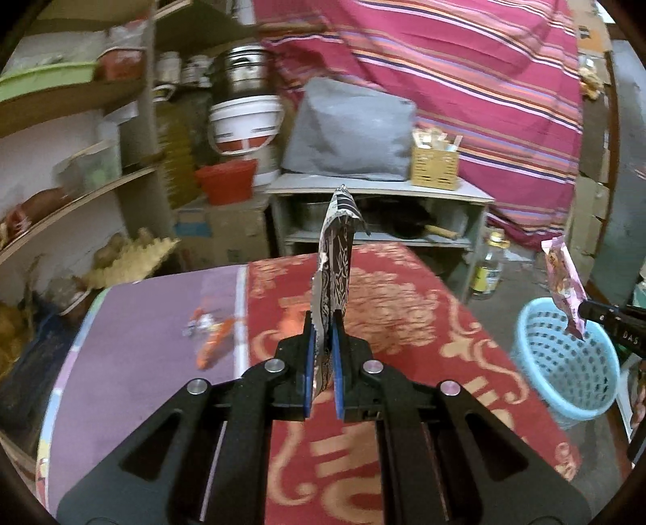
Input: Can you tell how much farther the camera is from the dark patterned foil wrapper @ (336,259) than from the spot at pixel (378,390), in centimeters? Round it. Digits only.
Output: 6
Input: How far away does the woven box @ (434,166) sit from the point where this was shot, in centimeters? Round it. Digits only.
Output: 70
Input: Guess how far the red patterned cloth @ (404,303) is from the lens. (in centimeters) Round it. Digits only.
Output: 37
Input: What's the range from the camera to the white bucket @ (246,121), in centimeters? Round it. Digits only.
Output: 81
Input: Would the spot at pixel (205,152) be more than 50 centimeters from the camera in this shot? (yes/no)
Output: yes
